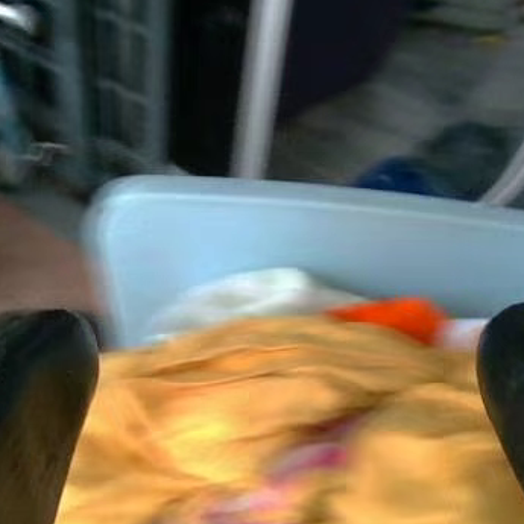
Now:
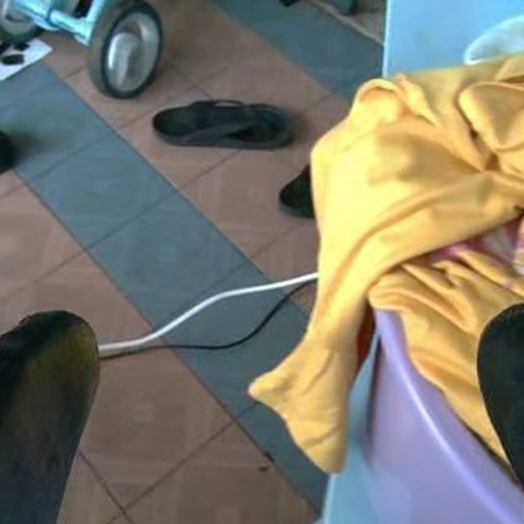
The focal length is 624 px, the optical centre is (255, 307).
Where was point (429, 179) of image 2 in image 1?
[92, 481]
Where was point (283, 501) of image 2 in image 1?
out of view
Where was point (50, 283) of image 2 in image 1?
out of view
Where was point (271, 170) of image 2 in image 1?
hidden
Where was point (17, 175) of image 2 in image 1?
out of view
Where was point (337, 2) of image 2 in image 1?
hidden
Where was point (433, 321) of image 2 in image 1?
out of view
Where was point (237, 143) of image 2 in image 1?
hidden
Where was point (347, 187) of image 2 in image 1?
hidden
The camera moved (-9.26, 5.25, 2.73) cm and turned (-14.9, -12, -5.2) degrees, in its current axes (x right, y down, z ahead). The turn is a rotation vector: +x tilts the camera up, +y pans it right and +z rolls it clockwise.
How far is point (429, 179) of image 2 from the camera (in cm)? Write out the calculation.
Same point in image 1: (92, 481)
Lens distortion: small
With the camera's turn undone = (92, 481) rotated by (14.9, 12, 5.2) degrees = (223, 303)
Parallax in x = 223 - 429 = -206 px
Pixels from centre = 223 - 255 = -32 px
Depth = (focal length × move right - pixels from centre × move ahead) / parallax = (624 × (-9.26) - (-32) × 2.73) / (-206) = (-5778.24 - (-87.36)) / (-206) = -5690.88 / (-206) = 27.6 cm
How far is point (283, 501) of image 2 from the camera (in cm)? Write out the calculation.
Same point in image 1: out of view, so can't triangulate
Depth ≈ 85.9 cm
